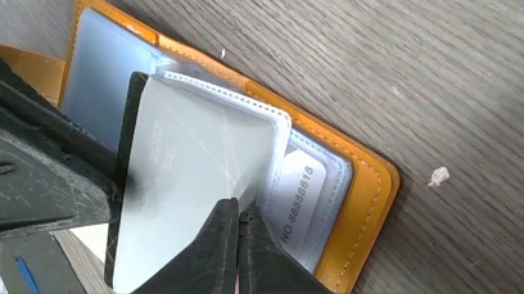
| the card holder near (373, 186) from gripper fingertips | 0.04 m |
